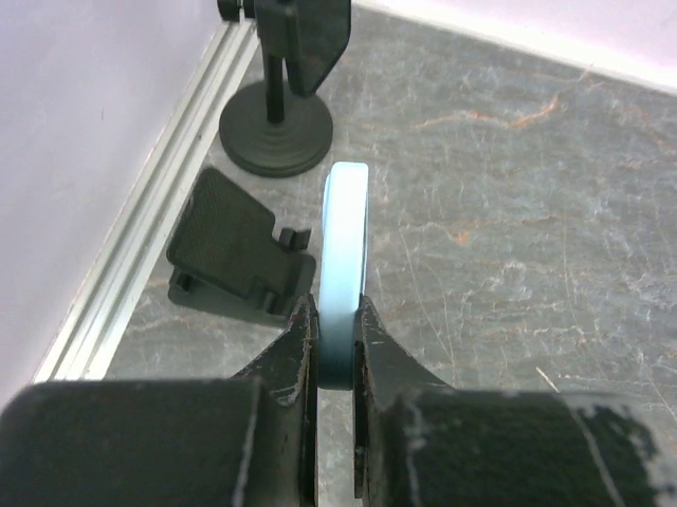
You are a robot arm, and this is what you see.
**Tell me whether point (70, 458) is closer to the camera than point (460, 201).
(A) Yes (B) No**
A

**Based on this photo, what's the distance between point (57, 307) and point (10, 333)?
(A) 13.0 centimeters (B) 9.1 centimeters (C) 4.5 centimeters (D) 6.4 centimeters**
C

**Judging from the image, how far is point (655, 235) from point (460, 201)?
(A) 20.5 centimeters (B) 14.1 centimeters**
A

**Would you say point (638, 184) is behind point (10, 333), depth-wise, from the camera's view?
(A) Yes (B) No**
A

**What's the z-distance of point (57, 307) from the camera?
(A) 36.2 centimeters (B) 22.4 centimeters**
A

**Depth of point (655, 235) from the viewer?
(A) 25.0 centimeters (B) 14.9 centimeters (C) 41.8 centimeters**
C

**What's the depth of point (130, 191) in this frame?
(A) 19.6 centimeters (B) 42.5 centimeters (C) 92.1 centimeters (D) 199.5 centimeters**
B

